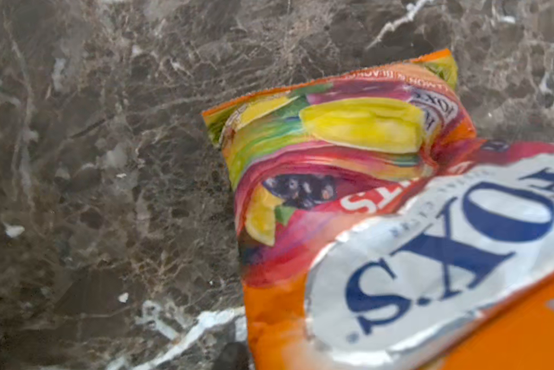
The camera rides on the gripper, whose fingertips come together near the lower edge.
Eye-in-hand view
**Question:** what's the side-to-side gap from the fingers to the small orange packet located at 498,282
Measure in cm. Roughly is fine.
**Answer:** Approximately 4 cm right.

